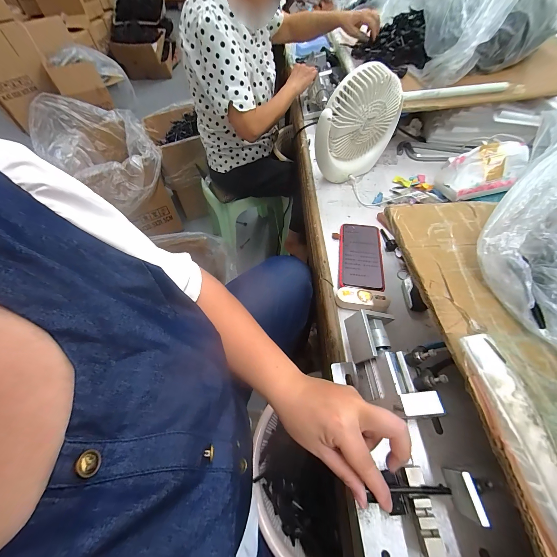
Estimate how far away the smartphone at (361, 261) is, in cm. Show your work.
Opposite edges: (361, 225), (361, 289)
Real span across the line of sight ≈ 12.2 cm
Span in pixels = 289 - 225 = 64 px
Focal length ≈ 250 px
Distance from the camera = focal length * real span / span in pixels = 250 * 12.2 / 64 = 47.7 cm
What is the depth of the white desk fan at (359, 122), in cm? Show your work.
Opposite edges: (388, 68), (327, 180)
Real span across the line of sight ≈ 27.9 cm
Span in pixels = sqrt((388 - 327)^2 + (180 - 68)^2) = 128 px
Distance from the camera = focal length * real span / span in pixels = 250 * 27.9 / 128 = 54.5 cm
